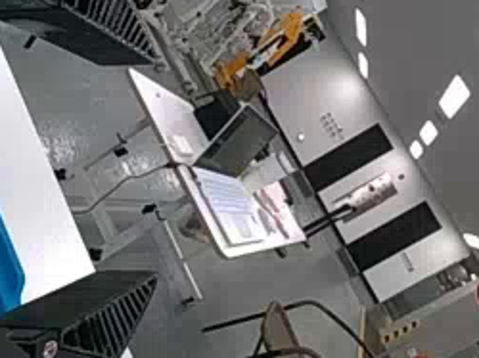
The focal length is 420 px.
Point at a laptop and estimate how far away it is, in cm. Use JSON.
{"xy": [248, 133], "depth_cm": 125.0}
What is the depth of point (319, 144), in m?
8.859
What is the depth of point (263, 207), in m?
1.633
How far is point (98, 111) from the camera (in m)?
2.400
